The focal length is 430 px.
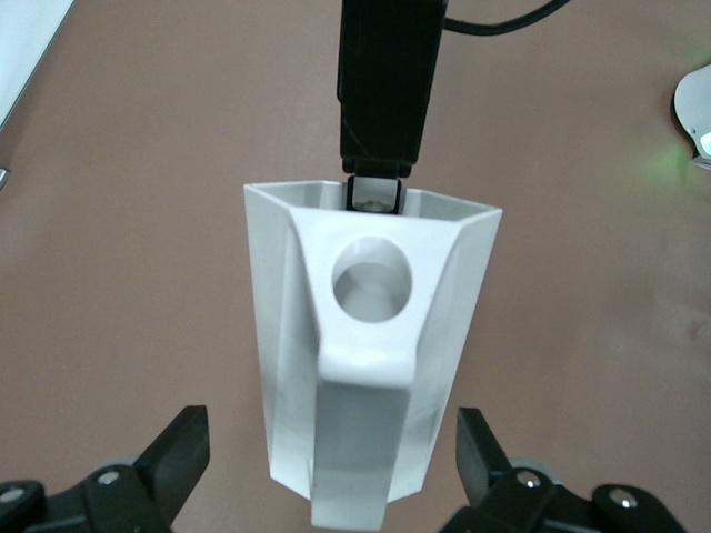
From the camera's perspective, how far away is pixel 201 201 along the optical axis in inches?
23.18

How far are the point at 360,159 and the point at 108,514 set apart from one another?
16.3cm

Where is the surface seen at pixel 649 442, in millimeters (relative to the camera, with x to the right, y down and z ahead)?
(412, 243, 606)

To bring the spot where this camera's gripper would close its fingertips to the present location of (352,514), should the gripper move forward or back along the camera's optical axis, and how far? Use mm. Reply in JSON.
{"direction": "forward", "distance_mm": 25}

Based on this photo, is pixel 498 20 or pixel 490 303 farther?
pixel 498 20

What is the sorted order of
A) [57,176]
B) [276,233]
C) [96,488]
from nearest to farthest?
[96,488] < [276,233] < [57,176]

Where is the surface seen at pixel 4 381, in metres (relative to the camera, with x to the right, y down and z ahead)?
(-0.430, 0.134, 0.519)

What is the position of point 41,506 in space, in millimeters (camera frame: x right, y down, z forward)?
(-73, 54, 99)

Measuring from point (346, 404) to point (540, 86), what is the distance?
71.2cm

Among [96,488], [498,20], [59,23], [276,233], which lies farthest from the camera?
[498,20]

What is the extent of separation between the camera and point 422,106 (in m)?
0.185

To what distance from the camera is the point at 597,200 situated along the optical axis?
26.24 inches

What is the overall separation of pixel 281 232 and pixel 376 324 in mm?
55

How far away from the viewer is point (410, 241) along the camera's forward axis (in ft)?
0.518

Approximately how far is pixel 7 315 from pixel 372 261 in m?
0.583

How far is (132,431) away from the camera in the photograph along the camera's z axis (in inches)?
20.75

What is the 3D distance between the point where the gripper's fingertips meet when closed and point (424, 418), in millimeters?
50

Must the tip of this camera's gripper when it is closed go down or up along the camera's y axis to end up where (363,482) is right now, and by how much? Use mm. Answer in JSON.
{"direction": "down", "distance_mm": 24}

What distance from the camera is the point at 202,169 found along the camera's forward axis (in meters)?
0.597

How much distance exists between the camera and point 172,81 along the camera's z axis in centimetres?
61.5

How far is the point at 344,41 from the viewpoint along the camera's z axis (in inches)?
6.60

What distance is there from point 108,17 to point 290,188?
2.038ft

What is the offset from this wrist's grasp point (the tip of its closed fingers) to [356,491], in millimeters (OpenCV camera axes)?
(9, 30, 14)

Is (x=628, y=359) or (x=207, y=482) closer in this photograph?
(x=207, y=482)

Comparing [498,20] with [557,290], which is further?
[498,20]

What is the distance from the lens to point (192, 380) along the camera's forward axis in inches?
21.52

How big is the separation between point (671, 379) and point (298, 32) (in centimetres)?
76.3
